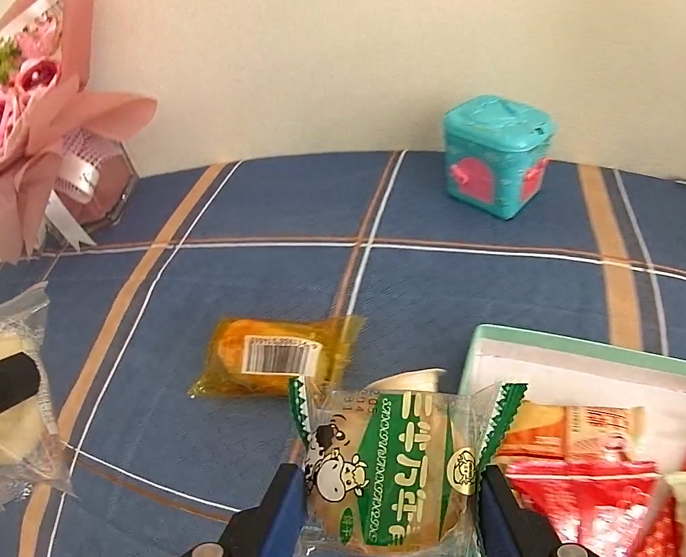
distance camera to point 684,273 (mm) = 270
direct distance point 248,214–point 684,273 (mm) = 410
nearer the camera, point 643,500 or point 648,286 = point 643,500
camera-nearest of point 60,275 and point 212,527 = point 212,527
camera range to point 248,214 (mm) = 417
